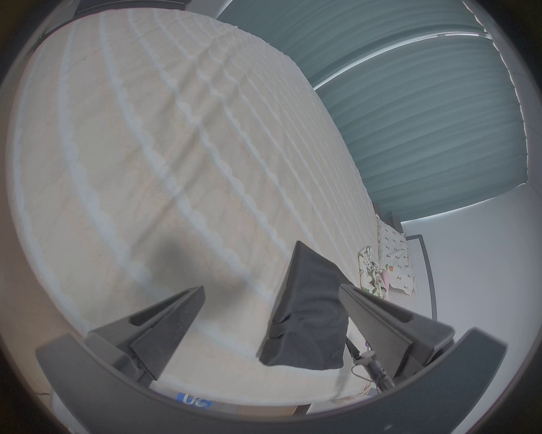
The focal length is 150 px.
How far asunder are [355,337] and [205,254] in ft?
2.080

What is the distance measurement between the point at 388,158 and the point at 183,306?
178.8 centimetres

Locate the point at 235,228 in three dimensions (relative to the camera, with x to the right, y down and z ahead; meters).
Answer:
(-0.044, 0.014, 0.182)

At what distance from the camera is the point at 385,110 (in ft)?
3.030

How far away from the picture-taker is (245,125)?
9.19 inches

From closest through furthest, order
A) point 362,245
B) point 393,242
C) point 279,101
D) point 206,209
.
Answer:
point 206,209 < point 279,101 < point 362,245 < point 393,242

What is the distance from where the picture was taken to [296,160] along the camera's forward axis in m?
0.336

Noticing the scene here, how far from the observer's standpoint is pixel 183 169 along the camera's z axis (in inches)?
5.73

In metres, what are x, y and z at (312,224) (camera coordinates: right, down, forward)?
(0.092, 0.016, 0.317)

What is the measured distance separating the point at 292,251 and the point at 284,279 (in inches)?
2.02

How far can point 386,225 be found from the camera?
121.8 cm

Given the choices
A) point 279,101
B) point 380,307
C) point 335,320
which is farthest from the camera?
point 279,101

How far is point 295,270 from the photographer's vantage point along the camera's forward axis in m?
0.221

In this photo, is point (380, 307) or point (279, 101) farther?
point (279, 101)

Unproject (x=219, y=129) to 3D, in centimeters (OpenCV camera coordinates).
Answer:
(-7.6, -13.0, 19.2)

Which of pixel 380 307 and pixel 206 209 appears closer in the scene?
pixel 380 307

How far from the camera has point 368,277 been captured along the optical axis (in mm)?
511

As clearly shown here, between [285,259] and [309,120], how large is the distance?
1.819 ft

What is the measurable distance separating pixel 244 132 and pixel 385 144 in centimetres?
157.0

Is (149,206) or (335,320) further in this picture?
(335,320)

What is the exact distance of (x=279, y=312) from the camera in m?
0.179

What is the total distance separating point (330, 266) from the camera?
284mm

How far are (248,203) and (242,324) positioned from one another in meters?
0.157
